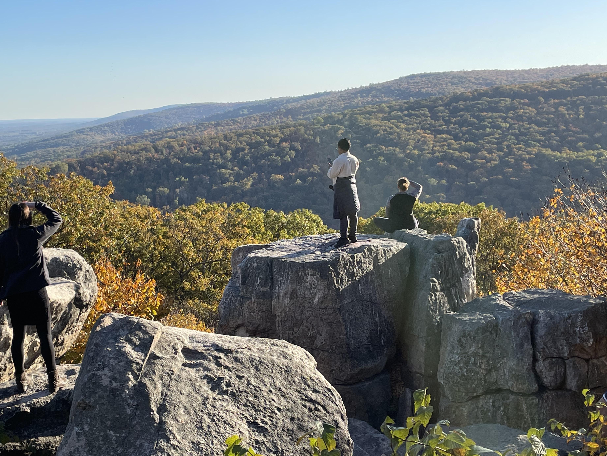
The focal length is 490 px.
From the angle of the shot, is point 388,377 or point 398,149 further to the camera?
point 398,149

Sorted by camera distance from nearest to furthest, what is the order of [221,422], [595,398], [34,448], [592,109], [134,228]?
1. [221,422]
2. [34,448]
3. [595,398]
4. [134,228]
5. [592,109]

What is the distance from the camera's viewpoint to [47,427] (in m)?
6.35

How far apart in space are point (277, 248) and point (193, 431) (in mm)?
6989

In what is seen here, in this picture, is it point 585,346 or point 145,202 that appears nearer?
point 585,346

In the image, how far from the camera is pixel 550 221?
11.5m

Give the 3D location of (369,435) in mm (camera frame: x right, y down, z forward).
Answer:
(1092, 3413, 7978)

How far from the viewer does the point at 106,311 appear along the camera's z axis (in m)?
11.8

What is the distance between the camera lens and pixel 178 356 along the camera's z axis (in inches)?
208

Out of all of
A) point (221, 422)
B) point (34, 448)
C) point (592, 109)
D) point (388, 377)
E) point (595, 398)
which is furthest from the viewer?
point (592, 109)

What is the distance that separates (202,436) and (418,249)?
22.7ft

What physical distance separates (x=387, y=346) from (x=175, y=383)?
19.2ft

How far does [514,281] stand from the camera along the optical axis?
14.8 metres

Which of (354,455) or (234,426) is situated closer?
(234,426)

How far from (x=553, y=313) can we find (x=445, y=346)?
195 centimetres

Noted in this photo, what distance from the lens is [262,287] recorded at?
10.1 m

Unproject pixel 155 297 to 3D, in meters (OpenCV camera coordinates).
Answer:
(-5.60, 2.63, 18.39)

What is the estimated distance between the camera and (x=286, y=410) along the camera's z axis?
16.8 feet

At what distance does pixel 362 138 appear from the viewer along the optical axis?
69991 mm

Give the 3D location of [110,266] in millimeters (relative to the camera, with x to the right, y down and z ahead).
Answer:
(-5737, 1133, 14502)

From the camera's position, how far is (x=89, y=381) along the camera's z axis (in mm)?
4764

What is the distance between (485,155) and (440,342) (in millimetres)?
47142

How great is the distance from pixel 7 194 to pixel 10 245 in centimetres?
1472
